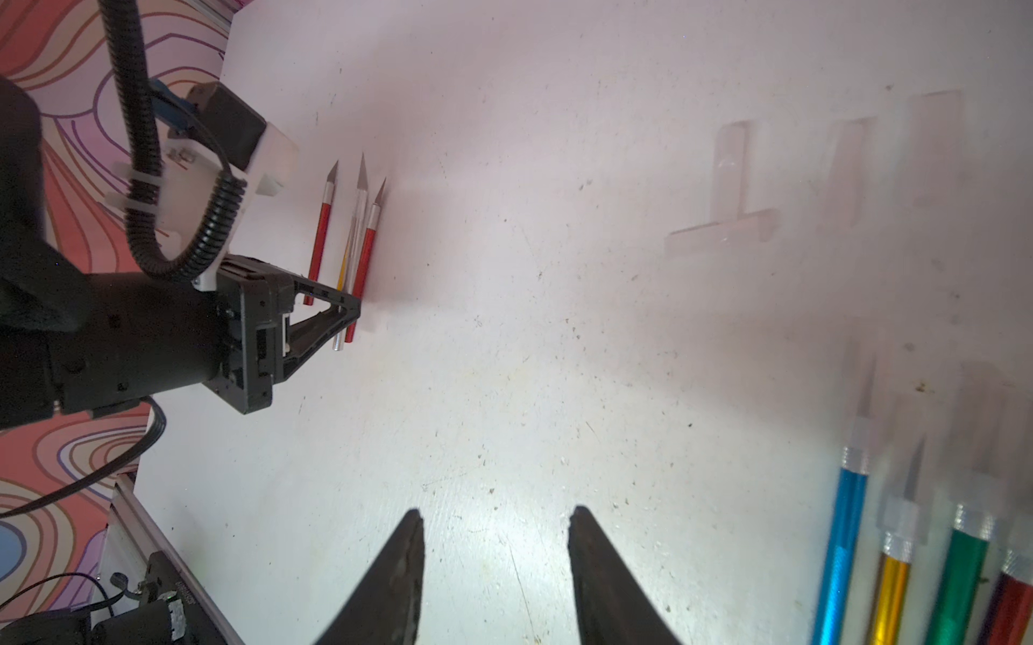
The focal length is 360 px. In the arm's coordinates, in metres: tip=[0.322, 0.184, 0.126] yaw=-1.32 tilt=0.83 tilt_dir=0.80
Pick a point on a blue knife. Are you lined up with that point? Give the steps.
Blue knife: at (844, 546)
Where the gripper would land if it went straight down: (501, 527)
Gap right in the picture: about 0.090 m
Gap up in the picture: about -0.020 m
Picture right, in the arm's axes = (cos(yaw), sin(yaw)) = (cos(-1.32), sin(-1.32)) = (0.248, -0.969)
Picture up, in the arm's axes = (-sin(yaw), cos(yaw)) = (0.969, 0.248)
Move = gap right * picture right + gap up * picture up = 0.090 * (0.248, -0.969) + (-0.020) * (0.969, 0.248) = (0.003, -0.092) m
New position = tip + move = (0.322, 0.184) + (0.003, -0.092) = (0.325, 0.092) m
Length of the move = sqrt(0.003^2 + (-0.092)^2) = 0.092 m
Lined up (within 0.02 m)? 0.092 >= 0.02, so no
